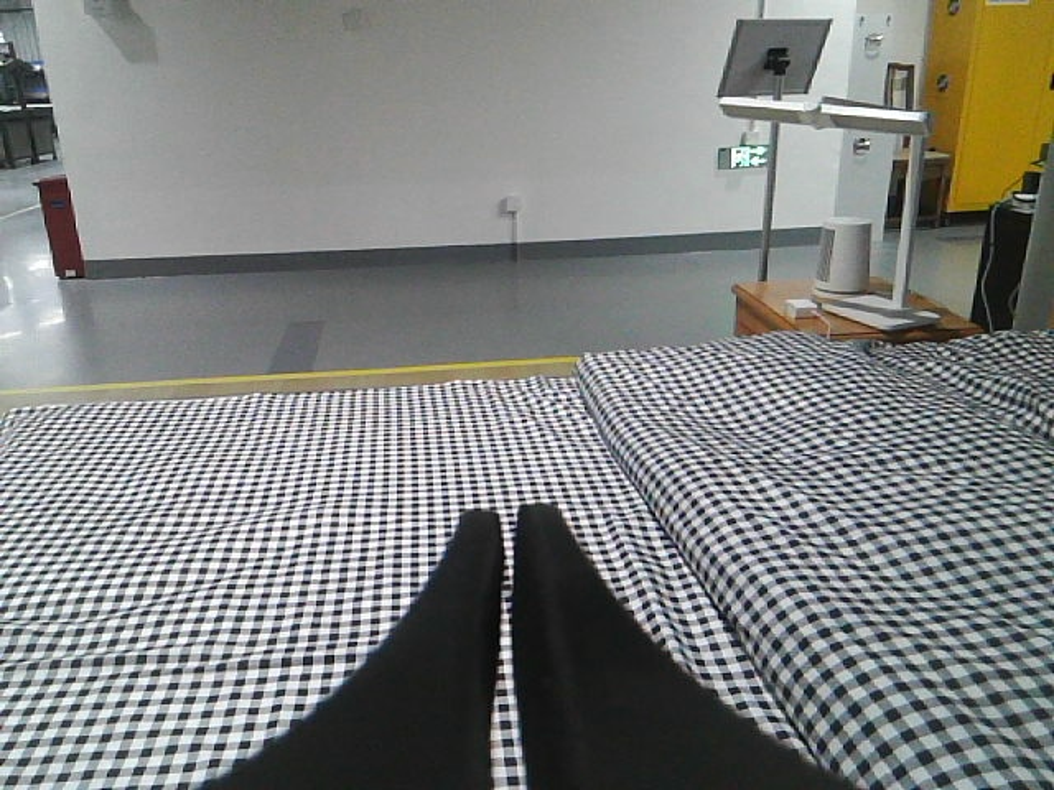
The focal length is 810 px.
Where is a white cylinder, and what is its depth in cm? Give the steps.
Position in the image: (844, 272)
Edges: (840, 293), (845, 217)
Apparent span = √((845 − 840)² + (293 − 217)²) = 76 px
Actual span ≈ 18.2 cm
Distance from the camera = focal length × actual span / apparent span = 810 × 18.2 / 76 = 194.0 cm
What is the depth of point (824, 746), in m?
0.655
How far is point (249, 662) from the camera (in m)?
0.807
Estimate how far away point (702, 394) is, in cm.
127.5
